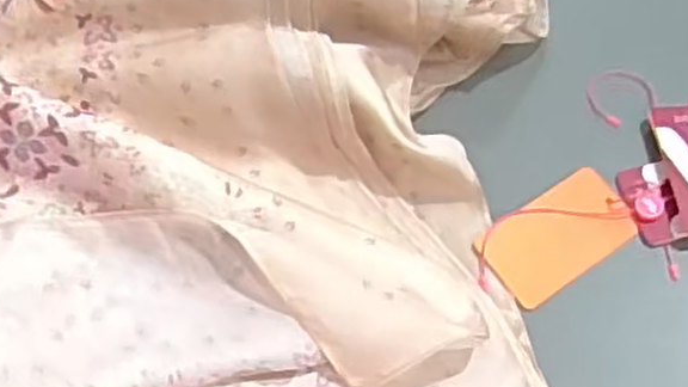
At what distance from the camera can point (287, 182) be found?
1.460 ft

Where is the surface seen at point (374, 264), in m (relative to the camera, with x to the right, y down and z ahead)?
(0.014, 0.032, 0.404)

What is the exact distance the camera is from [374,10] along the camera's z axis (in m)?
0.45

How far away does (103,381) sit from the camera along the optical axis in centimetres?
35.2

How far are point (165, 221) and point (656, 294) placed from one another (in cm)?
44.9

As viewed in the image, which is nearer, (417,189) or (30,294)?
(30,294)

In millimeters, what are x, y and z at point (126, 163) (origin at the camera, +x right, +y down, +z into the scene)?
(-93, -13, 394)

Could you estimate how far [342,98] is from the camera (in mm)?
426

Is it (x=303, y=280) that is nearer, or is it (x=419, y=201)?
(x=303, y=280)

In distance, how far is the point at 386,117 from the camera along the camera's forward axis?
429mm

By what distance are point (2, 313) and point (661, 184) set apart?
1.013 ft

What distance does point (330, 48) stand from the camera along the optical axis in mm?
434

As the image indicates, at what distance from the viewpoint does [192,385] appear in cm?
36.0

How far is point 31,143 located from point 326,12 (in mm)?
156

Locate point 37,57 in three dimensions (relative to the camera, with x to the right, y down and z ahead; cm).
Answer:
(-14.8, -6.6, 45.2)

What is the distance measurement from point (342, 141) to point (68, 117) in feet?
0.41

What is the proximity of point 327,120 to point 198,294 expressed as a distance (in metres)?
0.10

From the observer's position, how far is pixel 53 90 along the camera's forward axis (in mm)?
439

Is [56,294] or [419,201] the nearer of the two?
[56,294]

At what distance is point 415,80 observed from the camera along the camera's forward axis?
1.609ft

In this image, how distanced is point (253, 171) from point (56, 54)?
11.2 centimetres
